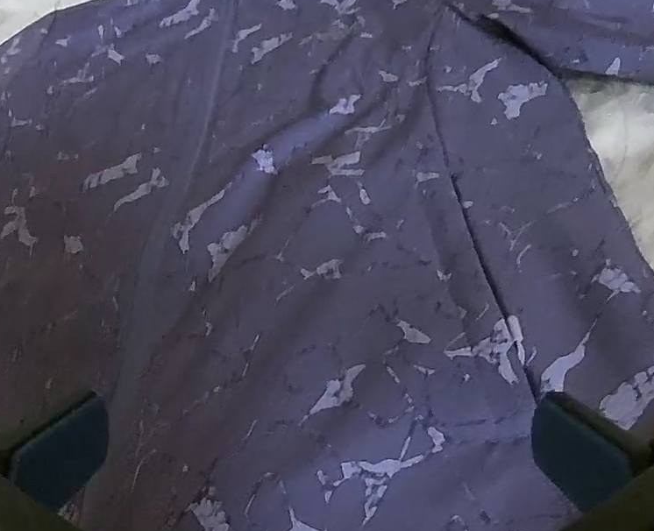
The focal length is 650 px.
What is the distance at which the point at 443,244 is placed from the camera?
283 mm

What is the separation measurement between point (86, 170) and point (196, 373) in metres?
0.184

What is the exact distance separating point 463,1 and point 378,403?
0.946 ft

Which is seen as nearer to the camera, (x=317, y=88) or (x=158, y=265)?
(x=158, y=265)

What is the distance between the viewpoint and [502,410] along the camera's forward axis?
220mm

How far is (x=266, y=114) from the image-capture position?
389 millimetres

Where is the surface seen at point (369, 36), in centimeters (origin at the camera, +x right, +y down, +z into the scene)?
(2.9, -15.5, 42.2)

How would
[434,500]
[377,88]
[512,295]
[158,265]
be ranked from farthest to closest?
[377,88] > [158,265] > [512,295] > [434,500]

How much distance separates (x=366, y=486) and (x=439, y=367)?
51 millimetres

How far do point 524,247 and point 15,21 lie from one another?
54.4cm

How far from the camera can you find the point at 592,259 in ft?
0.835

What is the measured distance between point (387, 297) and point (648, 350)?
107 mm

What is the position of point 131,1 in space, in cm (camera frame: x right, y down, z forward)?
(-17.0, -22.9, 51.6)

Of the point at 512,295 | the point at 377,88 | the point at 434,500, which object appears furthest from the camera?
the point at 377,88

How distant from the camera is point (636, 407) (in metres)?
0.209

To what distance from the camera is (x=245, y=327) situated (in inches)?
10.79

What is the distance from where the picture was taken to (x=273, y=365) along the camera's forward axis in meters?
0.256

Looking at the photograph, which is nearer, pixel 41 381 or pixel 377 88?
pixel 41 381

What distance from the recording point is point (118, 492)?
233mm

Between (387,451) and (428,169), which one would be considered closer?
(387,451)

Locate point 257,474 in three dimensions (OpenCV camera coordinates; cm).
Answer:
(-2.5, 7.4, 22.3)

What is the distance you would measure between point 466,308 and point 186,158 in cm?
20.2

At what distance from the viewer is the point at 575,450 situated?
107 millimetres
